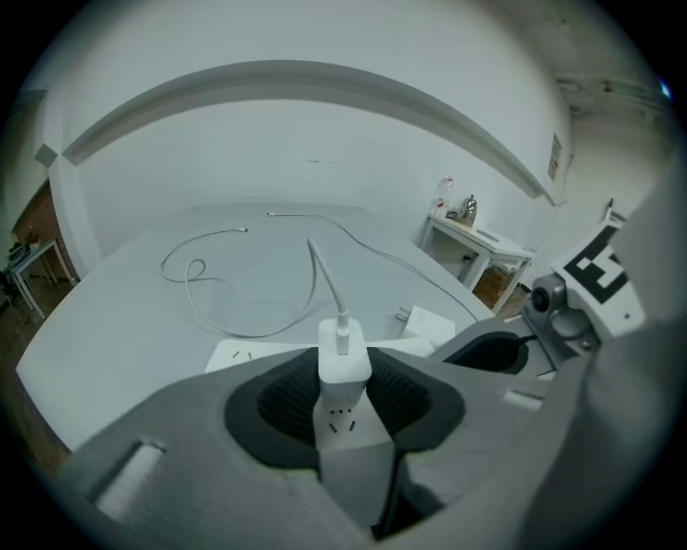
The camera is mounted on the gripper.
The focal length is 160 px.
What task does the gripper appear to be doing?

It seems to be plugging a charger into a power strip or unplugging it.

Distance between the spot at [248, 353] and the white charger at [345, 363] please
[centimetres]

approx. 10.6cm

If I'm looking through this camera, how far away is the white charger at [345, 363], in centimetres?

approx. 8.9cm

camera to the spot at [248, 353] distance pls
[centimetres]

approx. 13.4cm

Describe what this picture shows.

A gripper with black pads holds a white charger with a cable attached, above a pale table with another cable, a second charger and white socket strips, in a white-walled room.

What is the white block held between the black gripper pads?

It is a charger with a cable plugged into it.

